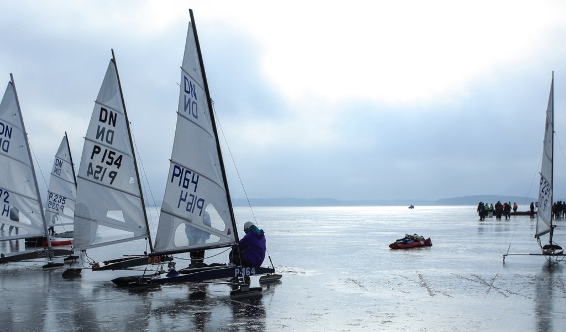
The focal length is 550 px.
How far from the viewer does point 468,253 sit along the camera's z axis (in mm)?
18766

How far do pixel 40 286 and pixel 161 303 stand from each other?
152 inches

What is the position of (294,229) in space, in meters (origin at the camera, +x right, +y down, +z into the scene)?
(0.81, 4.32, 37.44)

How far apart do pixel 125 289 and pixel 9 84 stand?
8.04 meters

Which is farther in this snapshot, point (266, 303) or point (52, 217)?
point (52, 217)

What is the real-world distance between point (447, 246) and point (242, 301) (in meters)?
13.6

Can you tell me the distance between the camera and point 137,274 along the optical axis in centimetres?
1461

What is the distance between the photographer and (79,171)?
13516 millimetres

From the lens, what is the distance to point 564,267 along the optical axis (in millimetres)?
14953

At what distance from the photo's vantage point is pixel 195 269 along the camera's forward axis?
35.7 ft

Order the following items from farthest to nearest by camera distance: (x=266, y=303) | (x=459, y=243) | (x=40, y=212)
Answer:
(x=459, y=243)
(x=40, y=212)
(x=266, y=303)

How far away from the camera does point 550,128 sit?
16.9 meters

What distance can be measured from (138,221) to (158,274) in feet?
6.94

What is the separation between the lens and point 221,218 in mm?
11141

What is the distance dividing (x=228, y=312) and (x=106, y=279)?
5.90m

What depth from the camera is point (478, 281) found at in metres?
12.2

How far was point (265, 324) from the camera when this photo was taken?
26.3ft

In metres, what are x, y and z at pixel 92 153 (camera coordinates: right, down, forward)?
(-4.71, -0.31, 13.55)

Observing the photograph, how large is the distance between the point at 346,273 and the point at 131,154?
623 centimetres

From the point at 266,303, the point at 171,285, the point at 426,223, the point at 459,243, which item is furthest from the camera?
the point at 426,223

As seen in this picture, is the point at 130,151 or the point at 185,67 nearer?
the point at 185,67

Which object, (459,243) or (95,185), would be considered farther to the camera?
(459,243)

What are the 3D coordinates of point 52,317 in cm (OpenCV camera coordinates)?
(-358, 236, 852)
